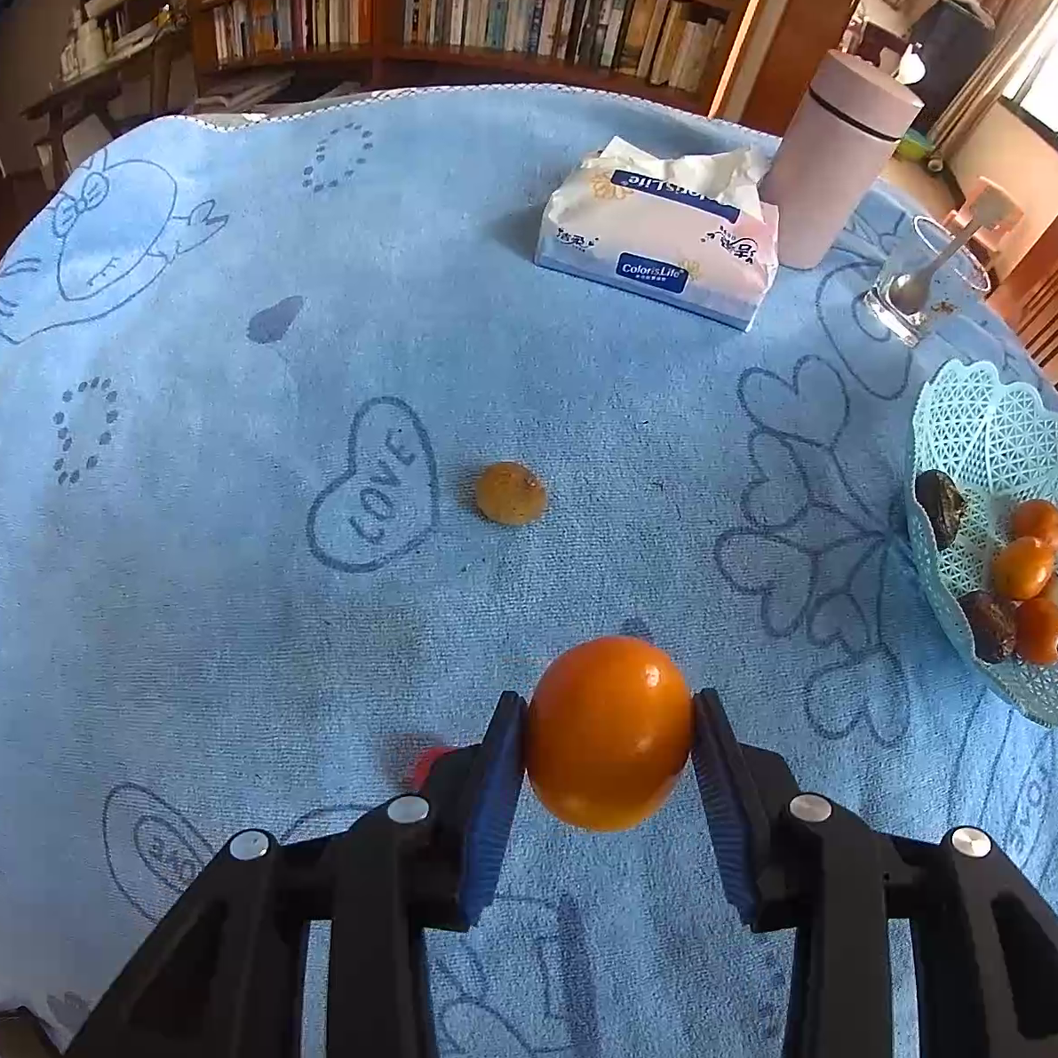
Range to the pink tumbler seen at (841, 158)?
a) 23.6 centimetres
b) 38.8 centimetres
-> a
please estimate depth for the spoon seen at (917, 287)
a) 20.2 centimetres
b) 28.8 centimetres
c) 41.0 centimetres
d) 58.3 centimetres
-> b
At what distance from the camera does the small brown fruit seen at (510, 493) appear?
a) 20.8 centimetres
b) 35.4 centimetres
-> a
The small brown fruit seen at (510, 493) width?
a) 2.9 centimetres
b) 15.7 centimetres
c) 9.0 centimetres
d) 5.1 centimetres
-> a
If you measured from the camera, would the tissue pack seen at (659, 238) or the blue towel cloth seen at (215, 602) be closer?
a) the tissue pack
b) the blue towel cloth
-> b
